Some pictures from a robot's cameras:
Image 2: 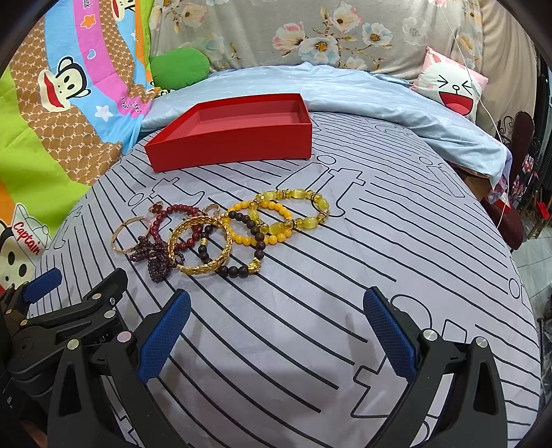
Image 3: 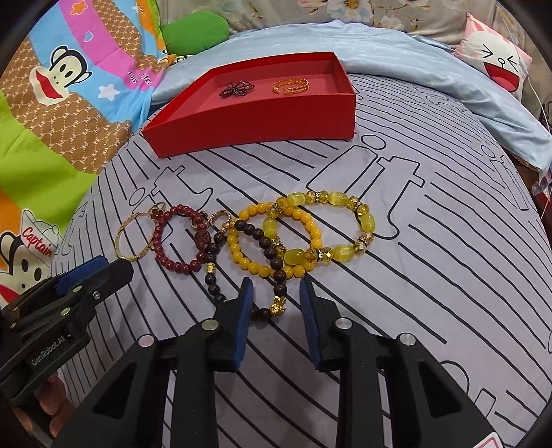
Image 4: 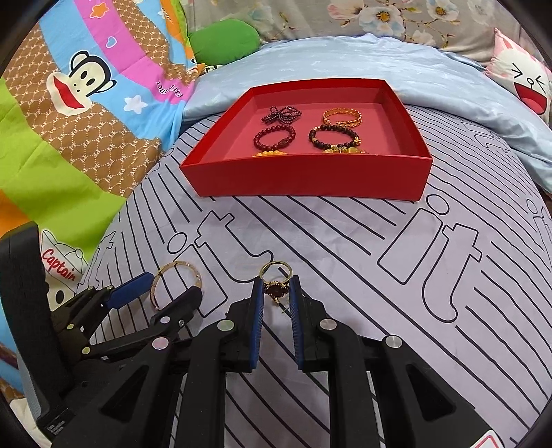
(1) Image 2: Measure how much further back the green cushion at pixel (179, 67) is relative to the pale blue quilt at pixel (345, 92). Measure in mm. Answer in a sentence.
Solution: The green cushion at pixel (179, 67) is more remote from the camera than the pale blue quilt at pixel (345, 92) by 259 millimetres.
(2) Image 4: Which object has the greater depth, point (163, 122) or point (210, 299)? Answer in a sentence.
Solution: Seen from the camera, of point (163, 122) and point (210, 299) the further one is point (163, 122).
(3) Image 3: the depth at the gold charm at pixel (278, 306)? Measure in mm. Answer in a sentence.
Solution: The camera is separated from the gold charm at pixel (278, 306) by 117 millimetres.
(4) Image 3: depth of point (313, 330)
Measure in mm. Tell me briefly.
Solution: The scene depth at point (313, 330) is 82 millimetres.
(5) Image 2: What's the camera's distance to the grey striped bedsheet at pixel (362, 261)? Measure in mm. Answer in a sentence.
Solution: The grey striped bedsheet at pixel (362, 261) is at a depth of 159 millimetres.
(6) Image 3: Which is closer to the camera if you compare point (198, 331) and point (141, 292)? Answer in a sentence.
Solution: Comparing how far point (198, 331) and point (141, 292) are from the camera, the nearer is point (198, 331).
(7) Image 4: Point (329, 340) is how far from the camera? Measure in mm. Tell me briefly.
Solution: From the lens, point (329, 340) is about 71 millimetres away.
